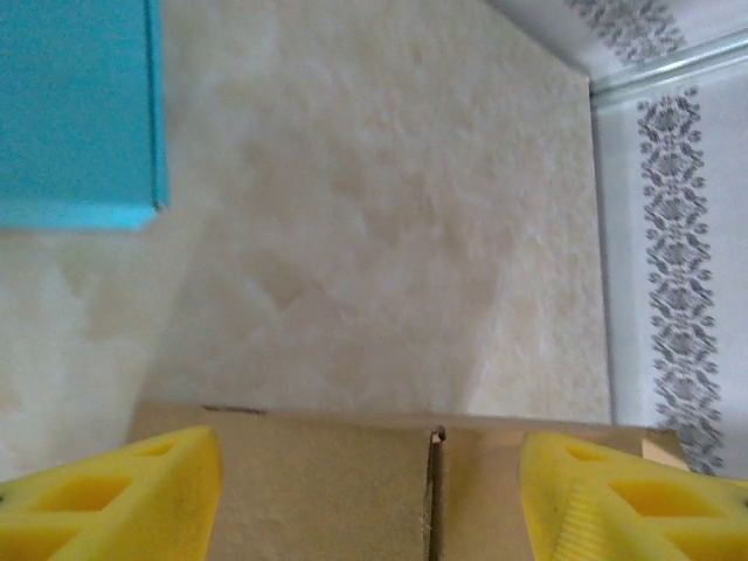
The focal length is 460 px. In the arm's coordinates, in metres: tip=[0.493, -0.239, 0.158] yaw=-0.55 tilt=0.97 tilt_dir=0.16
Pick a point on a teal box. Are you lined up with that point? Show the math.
Teal box: pixel (82, 111)
Where the gripper would land if lowered straight down: (119, 394)
Error right in the image ≈ -0.030 m
Error up in the image ≈ 0.098 m
Image right, in the arm's axes = (cos(yaw), sin(yaw)) = (cos(-0.55), sin(-0.55)) = (0.853, -0.523)
Image up, in the arm's axes = (-sin(yaw), cos(yaw)) = (0.523, 0.853)
Move = error right × image right + error up × image up = -0.030 × (0.853, -0.523) + 0.098 × (0.523, 0.853) = (0.026, 0.099) m
Target = tip + move = (0.493, -0.239) + (0.026, 0.099) = (0.519, -0.140) m
Distance to move = √(0.026² + 0.099²) = 0.102 m
Lined up (within 0.02 m)? 0.102 ≥ 0.02, so no
